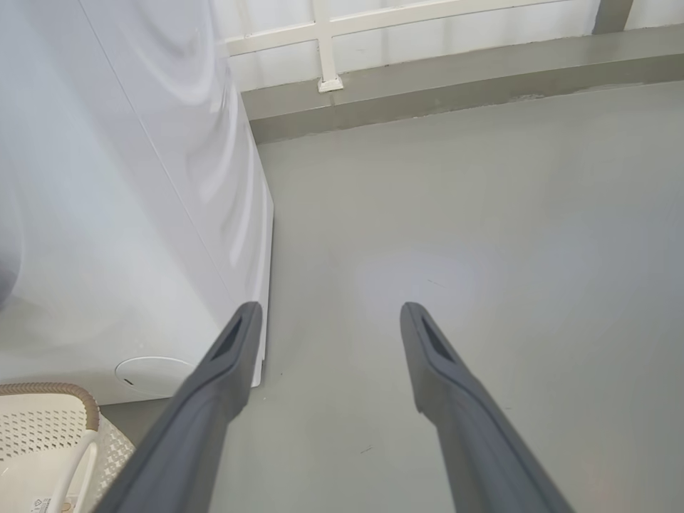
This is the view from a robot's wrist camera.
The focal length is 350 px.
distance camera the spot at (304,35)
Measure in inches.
I'd say 32.4 in.
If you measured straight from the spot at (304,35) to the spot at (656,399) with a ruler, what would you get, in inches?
About 36.1 in.
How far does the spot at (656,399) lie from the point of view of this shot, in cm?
Somewhere near 39.0 cm.
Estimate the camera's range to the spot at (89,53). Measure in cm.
Roughly 18.5 cm from the viewpoint.
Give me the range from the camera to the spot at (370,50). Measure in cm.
I'd estimate 97.6 cm.
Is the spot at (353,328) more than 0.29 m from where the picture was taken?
Yes
